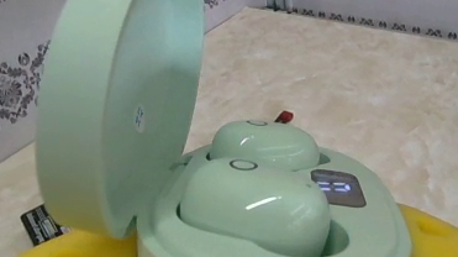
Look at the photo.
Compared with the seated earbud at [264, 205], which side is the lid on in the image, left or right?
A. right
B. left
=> B. left
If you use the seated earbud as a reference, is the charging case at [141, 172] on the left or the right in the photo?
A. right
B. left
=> B. left
